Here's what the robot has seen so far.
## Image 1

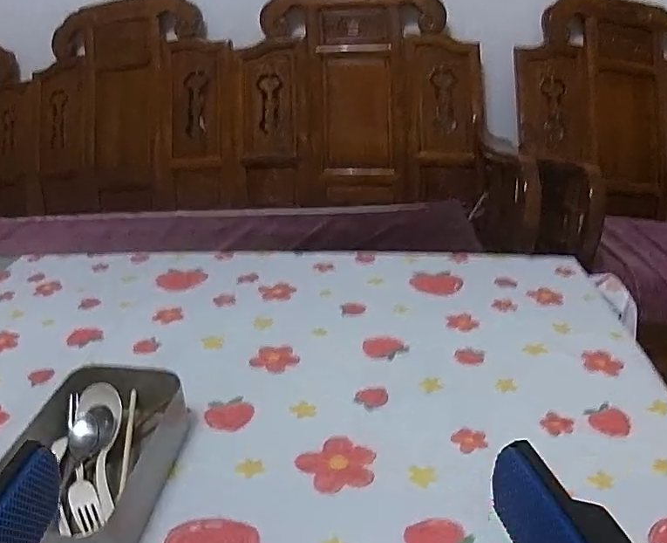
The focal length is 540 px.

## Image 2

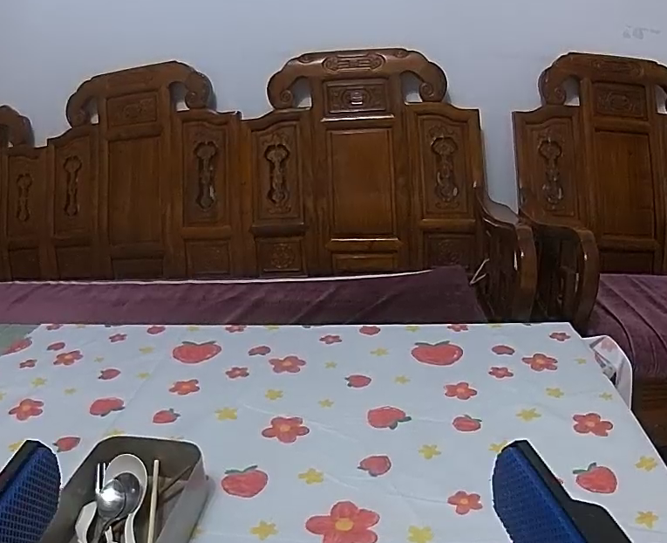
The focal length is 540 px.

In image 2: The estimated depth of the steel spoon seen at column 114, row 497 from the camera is 0.46 m.
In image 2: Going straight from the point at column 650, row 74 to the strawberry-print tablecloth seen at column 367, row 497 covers 1.54 m.
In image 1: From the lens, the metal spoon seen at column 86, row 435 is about 0.42 m away.
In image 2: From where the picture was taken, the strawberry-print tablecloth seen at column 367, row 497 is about 0.51 m away.
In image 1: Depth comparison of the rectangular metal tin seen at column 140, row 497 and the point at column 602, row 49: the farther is the point at column 602, row 49.
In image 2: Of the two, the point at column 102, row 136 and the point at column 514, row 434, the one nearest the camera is the point at column 514, row 434.
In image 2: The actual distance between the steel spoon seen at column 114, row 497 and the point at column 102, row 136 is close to 1.45 m.
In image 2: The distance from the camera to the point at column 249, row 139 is 1.57 m.
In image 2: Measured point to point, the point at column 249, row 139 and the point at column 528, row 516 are 1.57 m apart.
